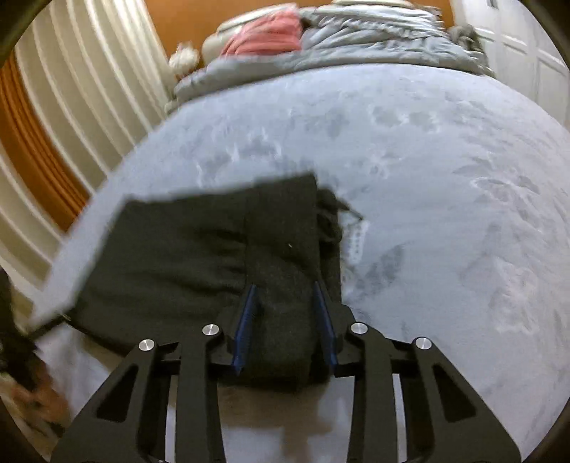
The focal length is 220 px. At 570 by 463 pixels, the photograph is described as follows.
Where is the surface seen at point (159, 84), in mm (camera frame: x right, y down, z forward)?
(-1120, -1334, 1415)

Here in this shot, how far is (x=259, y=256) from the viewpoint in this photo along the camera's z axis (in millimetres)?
142

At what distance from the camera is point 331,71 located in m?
0.633

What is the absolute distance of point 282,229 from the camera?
14.5 centimetres

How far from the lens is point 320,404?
106 millimetres

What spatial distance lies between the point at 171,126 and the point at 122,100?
1.038 m

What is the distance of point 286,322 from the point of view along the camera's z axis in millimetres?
113

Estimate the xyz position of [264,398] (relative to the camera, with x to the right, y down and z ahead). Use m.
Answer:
(-0.013, 0.110, 0.115)

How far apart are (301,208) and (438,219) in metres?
0.133

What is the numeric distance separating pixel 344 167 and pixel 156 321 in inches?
9.58

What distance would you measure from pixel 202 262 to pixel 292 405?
11.8 cm

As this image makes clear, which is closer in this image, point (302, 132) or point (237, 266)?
point (237, 266)

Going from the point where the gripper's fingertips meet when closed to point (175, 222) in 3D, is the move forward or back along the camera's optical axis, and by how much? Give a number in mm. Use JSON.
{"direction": "forward", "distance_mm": 55}

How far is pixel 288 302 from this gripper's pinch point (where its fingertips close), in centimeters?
0.9

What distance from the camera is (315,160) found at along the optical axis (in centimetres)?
26.6

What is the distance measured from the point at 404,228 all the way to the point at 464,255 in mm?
62

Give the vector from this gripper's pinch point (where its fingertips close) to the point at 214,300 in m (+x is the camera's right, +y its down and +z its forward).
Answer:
(-0.045, 0.008, 0.004)

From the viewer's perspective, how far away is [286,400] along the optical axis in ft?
0.367

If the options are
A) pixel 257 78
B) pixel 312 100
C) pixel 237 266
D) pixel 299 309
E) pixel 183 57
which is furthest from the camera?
pixel 183 57

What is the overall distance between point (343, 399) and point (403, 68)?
0.977m

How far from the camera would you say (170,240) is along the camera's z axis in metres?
0.173

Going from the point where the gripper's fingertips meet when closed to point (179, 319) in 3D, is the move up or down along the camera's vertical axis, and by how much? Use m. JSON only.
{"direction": "down", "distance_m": 0.022}

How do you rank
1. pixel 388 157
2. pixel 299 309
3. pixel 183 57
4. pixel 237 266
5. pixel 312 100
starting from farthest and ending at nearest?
pixel 183 57, pixel 312 100, pixel 388 157, pixel 237 266, pixel 299 309

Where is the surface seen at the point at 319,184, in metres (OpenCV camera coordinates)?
(0.040, -0.053, 0.236)

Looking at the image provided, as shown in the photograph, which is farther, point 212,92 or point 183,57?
point 183,57

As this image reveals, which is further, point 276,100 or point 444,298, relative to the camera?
point 276,100

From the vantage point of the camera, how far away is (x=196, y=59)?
4.472 feet
